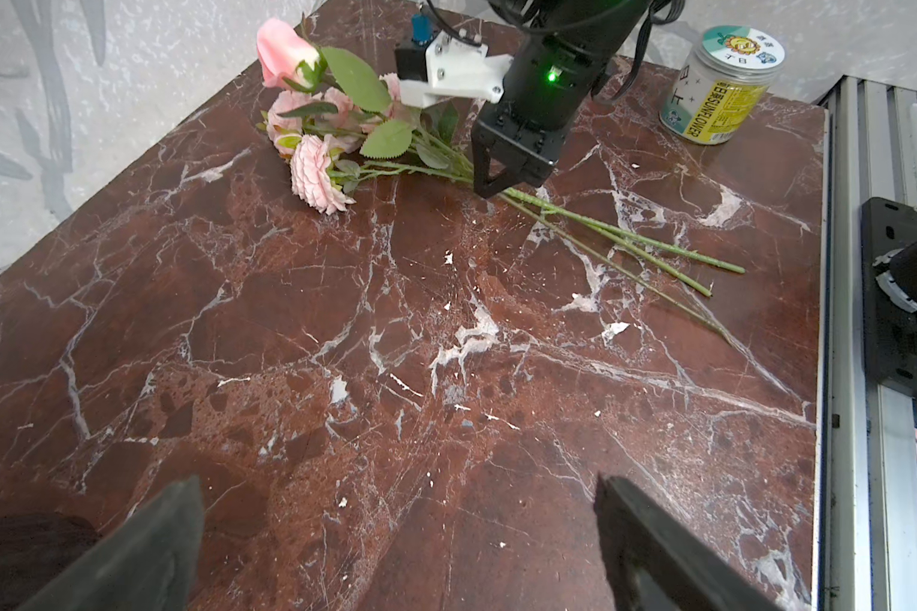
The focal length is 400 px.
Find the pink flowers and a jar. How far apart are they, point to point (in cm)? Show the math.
Pink flowers: pixel (321, 184), depth ≈ 39.4 cm
Jar: pixel (717, 94), depth ≈ 42.3 cm
Offset across the image ≈ 42.2 cm
Depth offset = 42.3 − 39.4 = 2.9 cm
Total distance = √(offset across the image² + depth offset²) = √(42.2² + 2.9²) = 42.3 cm
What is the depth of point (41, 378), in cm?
35.1
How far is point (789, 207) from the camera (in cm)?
41.7
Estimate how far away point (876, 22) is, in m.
0.472
